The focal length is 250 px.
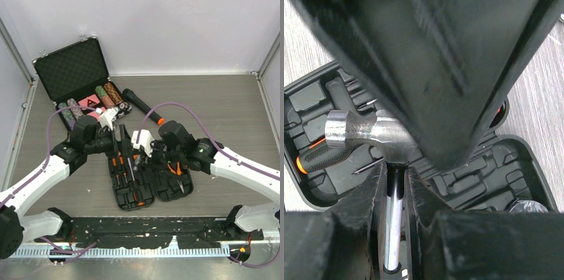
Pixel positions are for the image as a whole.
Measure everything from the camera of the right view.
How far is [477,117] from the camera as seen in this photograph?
8.3 centimetres

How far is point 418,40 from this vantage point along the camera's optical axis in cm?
6.7

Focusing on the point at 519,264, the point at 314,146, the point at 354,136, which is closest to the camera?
the point at 519,264

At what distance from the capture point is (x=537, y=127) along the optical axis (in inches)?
13.23

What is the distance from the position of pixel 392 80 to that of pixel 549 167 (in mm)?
317

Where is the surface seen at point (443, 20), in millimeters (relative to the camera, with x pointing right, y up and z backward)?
(5, 30, -64)

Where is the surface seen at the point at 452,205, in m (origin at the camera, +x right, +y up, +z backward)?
(0.033, -0.078, -0.303)

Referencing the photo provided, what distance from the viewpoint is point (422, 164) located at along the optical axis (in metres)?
0.28

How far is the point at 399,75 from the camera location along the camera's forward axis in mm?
74

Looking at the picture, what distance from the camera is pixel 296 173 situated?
26.2 centimetres

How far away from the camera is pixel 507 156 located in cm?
32.1

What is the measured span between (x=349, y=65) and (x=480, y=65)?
3.6 centimetres

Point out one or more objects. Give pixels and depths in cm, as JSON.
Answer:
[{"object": "case", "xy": [307, 100], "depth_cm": 27.1}, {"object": "hammer", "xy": [361, 131], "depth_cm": 12.4}]

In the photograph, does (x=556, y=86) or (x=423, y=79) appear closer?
(x=423, y=79)

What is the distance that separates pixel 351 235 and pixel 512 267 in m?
0.03

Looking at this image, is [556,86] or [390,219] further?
[556,86]

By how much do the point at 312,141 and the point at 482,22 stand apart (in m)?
0.25

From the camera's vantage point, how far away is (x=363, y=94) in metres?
0.28
